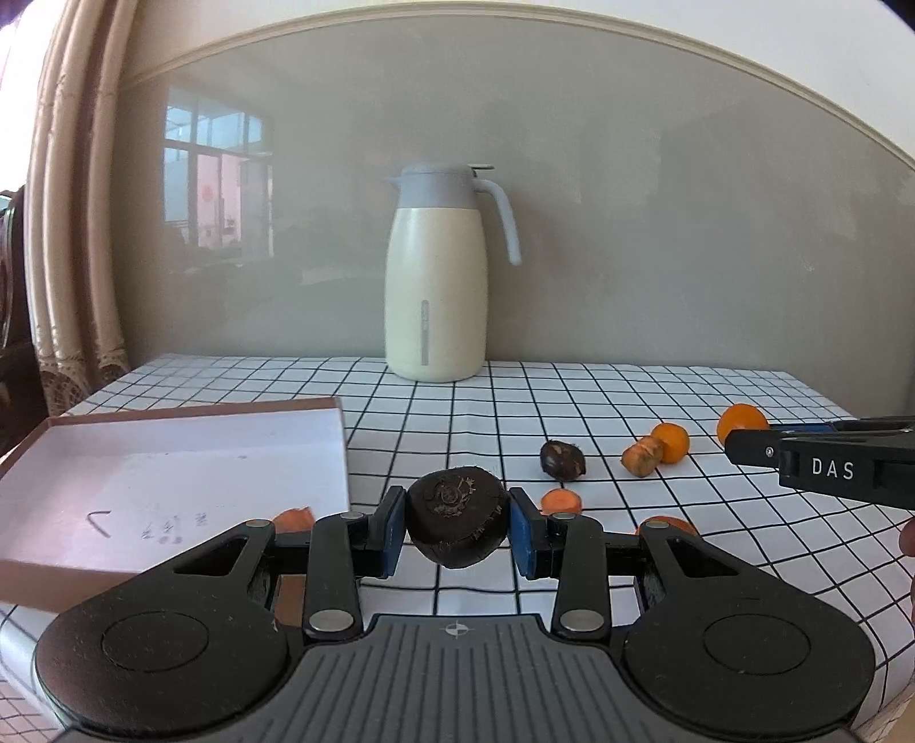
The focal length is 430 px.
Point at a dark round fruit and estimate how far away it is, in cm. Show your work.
Pixel: (560, 460)
Edges: (540, 460), (585, 460)
Size in pixels = 585 − 540 = 45 px
Physical size ≈ 3.7 cm
Depth = focal length × physical size ÷ size in pixels = 430 × 3.7 ÷ 45 = 35.4 cm
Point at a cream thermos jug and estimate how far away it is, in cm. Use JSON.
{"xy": [436, 292], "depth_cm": 49.2}
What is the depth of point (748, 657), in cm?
4.3
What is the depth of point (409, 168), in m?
0.464
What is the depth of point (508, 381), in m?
0.545
